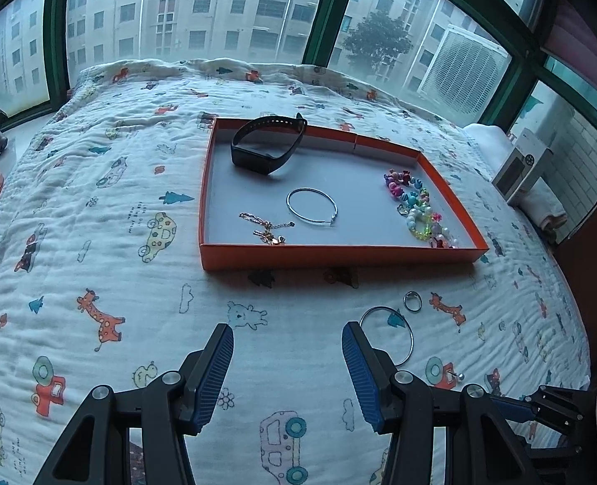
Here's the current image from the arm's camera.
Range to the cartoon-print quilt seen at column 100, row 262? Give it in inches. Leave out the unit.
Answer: 6.0
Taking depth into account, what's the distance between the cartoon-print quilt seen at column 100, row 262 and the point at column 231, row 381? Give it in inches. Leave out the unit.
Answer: 5.3
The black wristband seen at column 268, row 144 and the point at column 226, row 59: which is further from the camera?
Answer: point at column 226, row 59
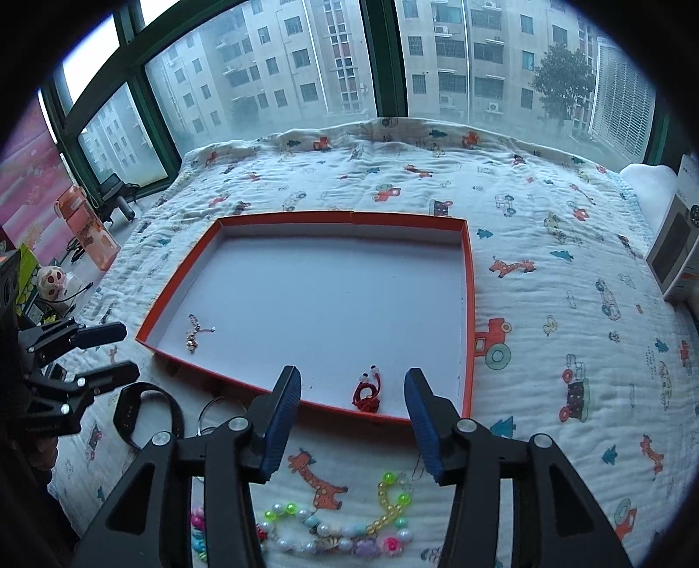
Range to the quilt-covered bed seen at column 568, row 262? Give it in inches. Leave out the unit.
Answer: 8.5
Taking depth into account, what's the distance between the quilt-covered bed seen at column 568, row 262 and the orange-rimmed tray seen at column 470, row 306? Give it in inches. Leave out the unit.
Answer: 6.2
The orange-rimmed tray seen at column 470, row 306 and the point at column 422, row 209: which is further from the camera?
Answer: point at column 422, row 209
